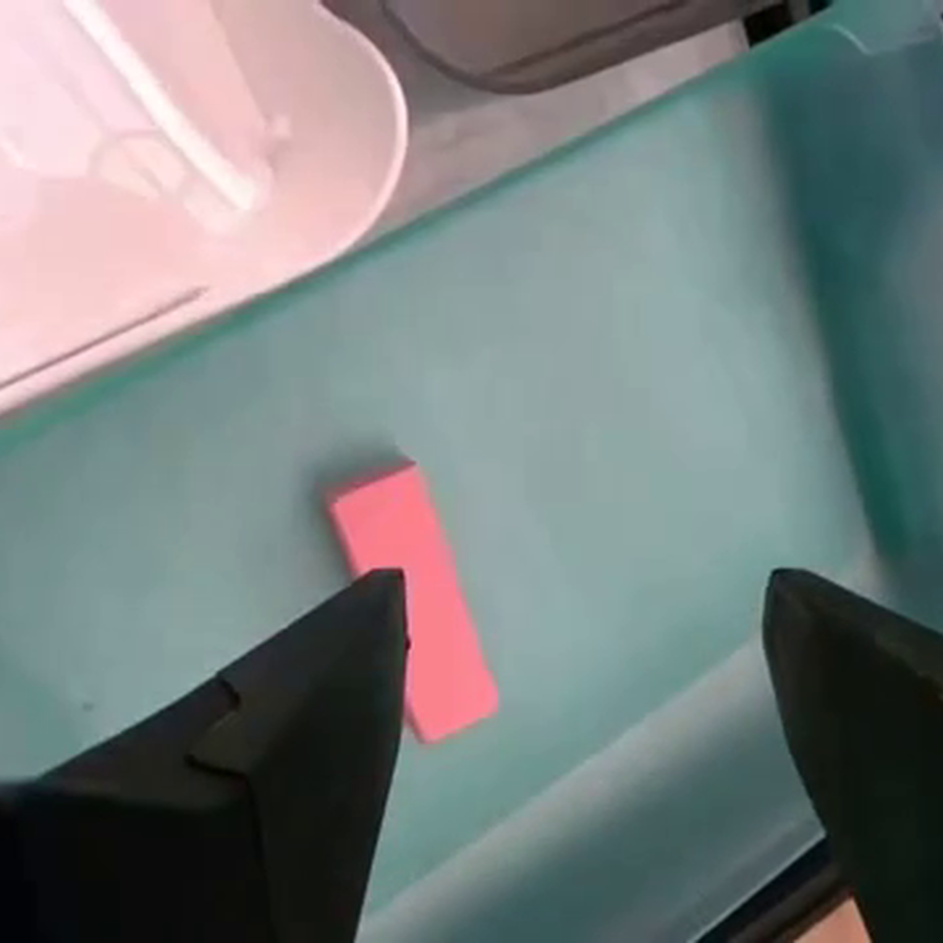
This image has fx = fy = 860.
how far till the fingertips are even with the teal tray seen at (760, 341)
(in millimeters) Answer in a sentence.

Along the tool axis, the teal tray seen at (760, 341) sits beyond the tool tip by 164 mm.

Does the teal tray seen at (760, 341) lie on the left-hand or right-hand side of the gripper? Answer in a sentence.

To center on the teal tray seen at (760, 341), the arm must translate right.

